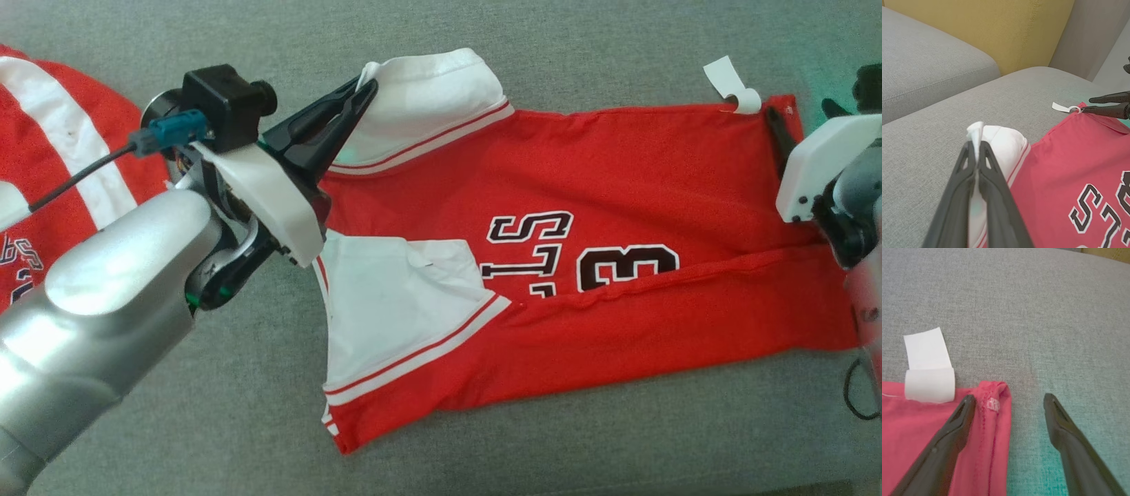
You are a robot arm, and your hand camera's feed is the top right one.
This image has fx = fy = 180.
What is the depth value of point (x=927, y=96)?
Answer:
0.433 meters.
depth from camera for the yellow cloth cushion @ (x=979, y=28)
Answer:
0.703 meters.
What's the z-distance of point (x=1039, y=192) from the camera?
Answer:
0.208 meters.
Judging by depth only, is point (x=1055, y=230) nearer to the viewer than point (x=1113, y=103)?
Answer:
Yes.
